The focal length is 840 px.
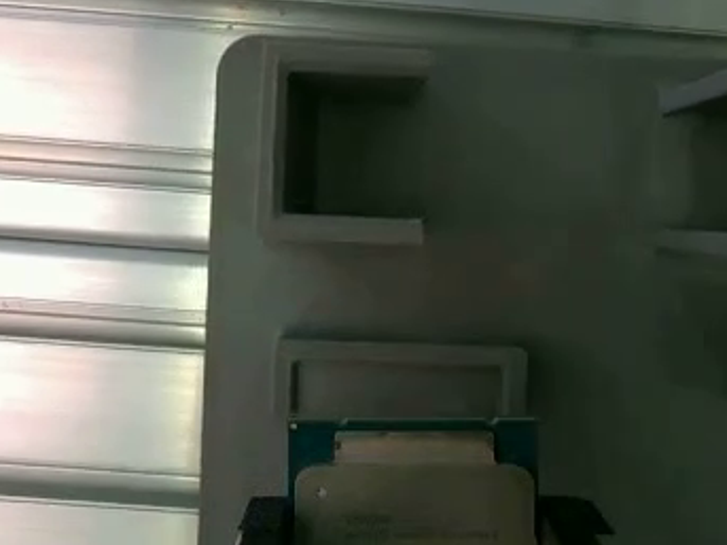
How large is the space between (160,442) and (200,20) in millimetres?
105

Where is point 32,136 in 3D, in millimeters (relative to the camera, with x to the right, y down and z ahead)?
(-81, -33, 204)

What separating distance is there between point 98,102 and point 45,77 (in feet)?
0.047

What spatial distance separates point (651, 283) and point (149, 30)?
0.137m

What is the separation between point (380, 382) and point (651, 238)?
7.4 centimetres

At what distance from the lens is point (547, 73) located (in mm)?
199

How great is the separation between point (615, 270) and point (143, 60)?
0.413 feet

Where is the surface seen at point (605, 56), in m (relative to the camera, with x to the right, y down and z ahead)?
(0.058, -0.052, 0.199)

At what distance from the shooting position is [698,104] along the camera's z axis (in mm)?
185

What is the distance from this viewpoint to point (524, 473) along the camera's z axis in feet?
0.497

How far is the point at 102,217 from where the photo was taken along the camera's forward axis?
0.675ft

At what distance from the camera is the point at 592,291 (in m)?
0.204

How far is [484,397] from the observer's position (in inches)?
7.67

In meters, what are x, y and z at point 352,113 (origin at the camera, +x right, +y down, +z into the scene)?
(-0.002, -0.038, 0.199)

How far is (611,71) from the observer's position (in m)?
0.199

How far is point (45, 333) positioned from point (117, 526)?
0.051 m

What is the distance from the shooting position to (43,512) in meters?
0.211

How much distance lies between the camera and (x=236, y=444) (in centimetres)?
20.4
